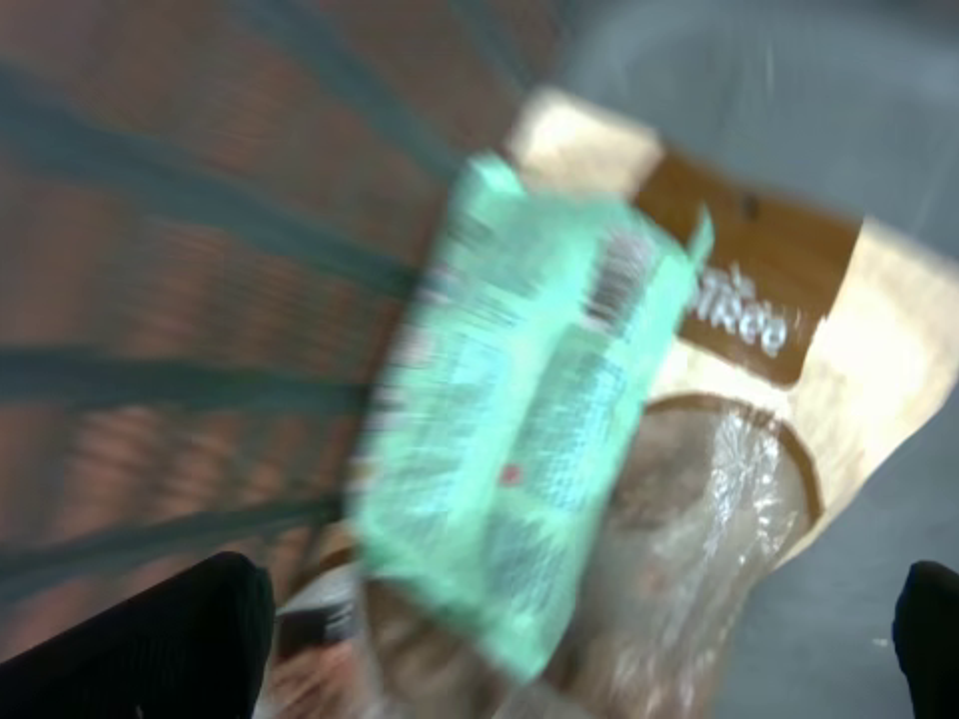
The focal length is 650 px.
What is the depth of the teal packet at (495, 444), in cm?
18.3
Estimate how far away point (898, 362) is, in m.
0.19
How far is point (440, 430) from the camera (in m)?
0.18
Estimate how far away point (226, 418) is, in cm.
14.4
